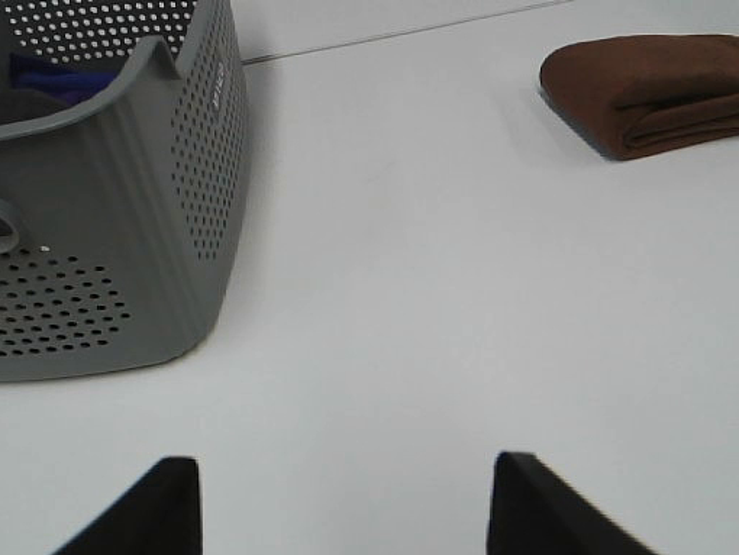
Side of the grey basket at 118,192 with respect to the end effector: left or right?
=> Pretty sure it's left.
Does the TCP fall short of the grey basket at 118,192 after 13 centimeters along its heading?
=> yes
